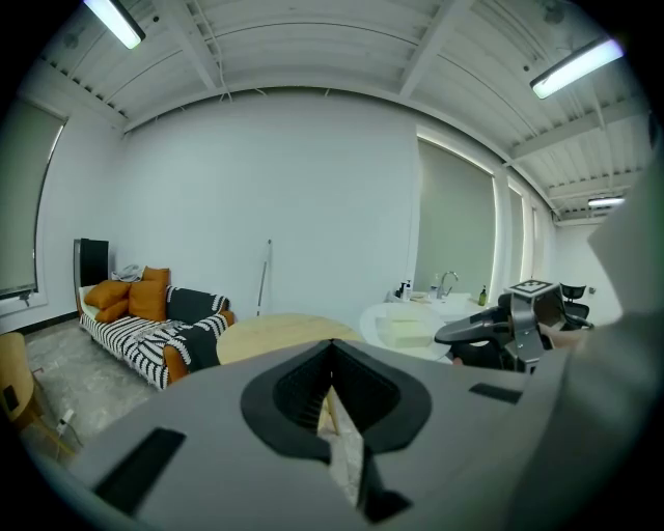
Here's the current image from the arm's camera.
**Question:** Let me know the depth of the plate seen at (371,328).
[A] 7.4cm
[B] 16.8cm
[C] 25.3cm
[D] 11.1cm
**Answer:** [C]

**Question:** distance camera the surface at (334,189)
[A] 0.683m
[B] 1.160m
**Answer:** [B]

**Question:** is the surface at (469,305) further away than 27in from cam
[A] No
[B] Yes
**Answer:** [B]

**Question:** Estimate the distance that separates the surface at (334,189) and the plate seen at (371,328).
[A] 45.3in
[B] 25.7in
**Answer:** [A]

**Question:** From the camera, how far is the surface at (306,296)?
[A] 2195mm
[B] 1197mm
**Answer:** [B]

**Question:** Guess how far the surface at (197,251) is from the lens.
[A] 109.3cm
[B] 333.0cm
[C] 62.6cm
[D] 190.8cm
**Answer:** [A]

